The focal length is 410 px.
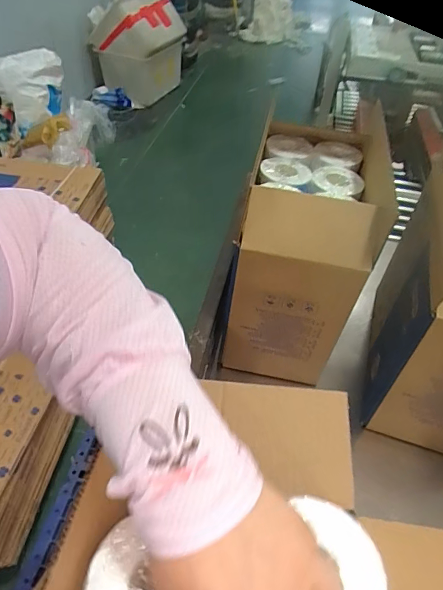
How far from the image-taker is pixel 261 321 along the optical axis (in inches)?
28.84

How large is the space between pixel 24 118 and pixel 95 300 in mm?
2314

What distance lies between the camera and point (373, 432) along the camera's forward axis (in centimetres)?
78.3

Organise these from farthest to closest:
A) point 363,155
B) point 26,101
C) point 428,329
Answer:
point 26,101 > point 363,155 > point 428,329

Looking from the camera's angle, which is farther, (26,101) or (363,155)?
(26,101)

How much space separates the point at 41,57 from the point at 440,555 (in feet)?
8.124

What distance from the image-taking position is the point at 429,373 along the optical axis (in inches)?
24.33

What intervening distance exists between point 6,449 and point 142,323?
1010 mm

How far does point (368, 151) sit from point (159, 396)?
75.5cm

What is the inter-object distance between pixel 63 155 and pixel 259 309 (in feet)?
5.940

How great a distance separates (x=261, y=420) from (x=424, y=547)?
17.3cm

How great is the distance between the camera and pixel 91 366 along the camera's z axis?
0.751ft

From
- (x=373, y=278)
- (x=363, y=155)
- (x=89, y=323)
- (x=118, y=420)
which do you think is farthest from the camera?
(x=373, y=278)

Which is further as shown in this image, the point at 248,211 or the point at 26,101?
the point at 26,101

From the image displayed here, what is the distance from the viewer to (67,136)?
241.2cm

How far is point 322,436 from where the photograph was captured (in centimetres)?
38.6

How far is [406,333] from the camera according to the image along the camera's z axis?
634 mm

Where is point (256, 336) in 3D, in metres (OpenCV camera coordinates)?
(0.066, 0.078, 0.771)

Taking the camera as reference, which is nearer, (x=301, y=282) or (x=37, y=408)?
(x=301, y=282)

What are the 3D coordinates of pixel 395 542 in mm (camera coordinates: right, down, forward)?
(150, 214, 352)

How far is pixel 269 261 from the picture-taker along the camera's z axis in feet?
2.080

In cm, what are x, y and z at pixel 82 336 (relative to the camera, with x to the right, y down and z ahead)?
(-8.1, 2.4, 23.7)

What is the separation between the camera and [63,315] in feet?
0.785
